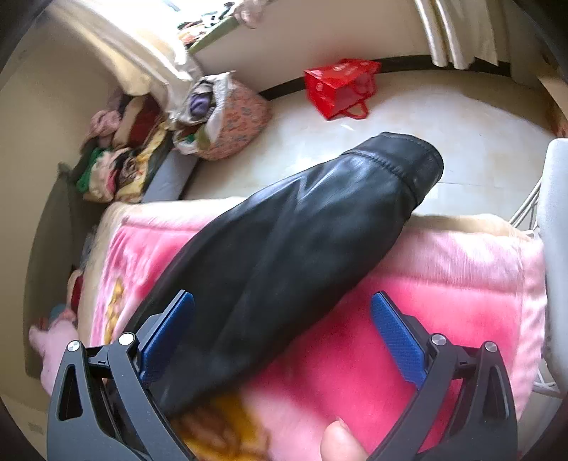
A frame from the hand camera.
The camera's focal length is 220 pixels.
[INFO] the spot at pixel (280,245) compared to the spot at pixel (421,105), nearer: the spot at pixel (280,245)
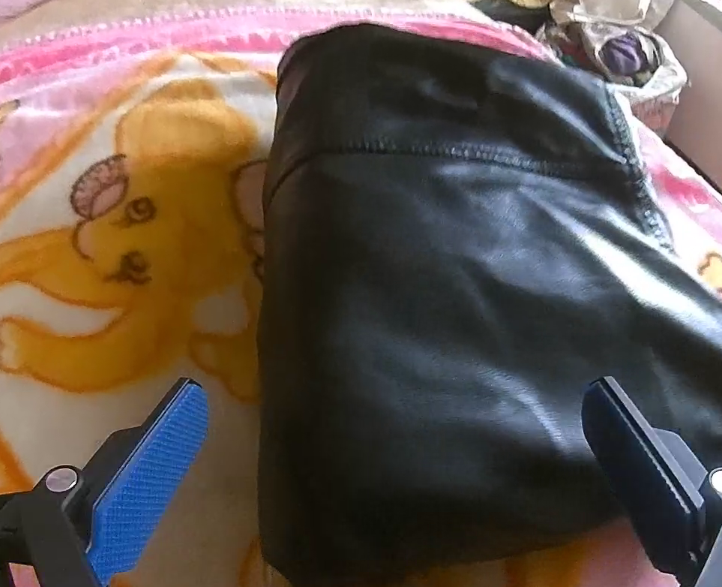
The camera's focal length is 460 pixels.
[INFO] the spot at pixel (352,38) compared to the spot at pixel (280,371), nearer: the spot at pixel (280,371)
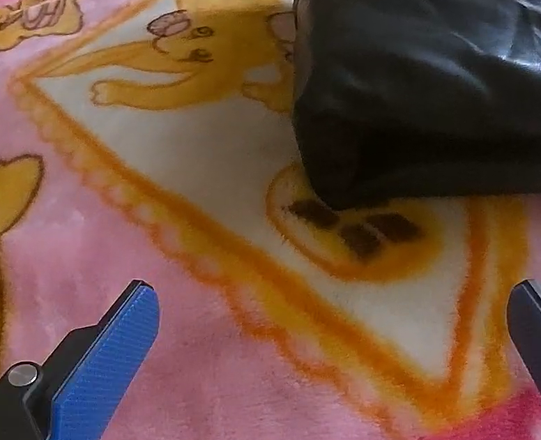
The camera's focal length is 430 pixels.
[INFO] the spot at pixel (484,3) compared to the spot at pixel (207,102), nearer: the spot at pixel (484,3)
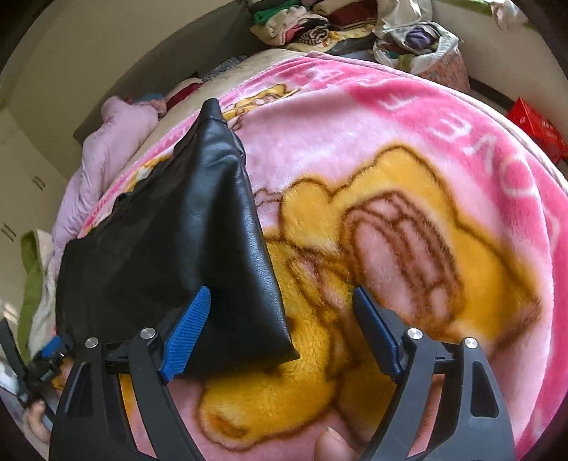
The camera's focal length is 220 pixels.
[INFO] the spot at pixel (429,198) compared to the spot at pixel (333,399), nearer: the spot at pixel (333,399)
